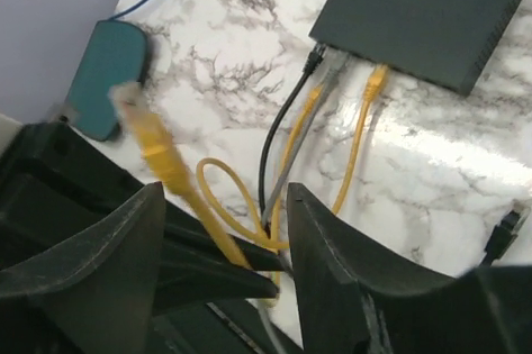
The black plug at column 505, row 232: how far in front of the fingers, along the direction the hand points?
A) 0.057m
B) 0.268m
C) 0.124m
A) 0.057m
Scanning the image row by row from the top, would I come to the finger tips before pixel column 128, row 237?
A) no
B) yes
B) yes
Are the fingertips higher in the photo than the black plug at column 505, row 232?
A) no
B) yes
B) yes
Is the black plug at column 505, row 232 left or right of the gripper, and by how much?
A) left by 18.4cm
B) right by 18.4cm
B) right by 18.4cm
